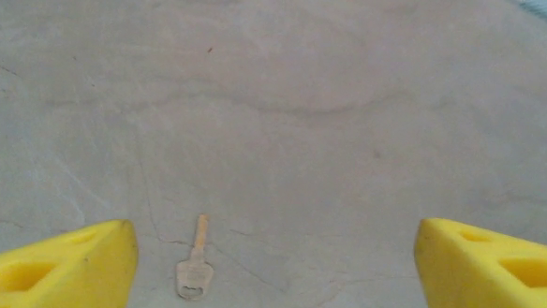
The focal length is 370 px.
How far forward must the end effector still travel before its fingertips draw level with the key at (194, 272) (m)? about 0.097 metres
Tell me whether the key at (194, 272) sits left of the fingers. yes
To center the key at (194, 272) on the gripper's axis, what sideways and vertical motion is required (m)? left by 0.052 metres / down by 0.133 metres
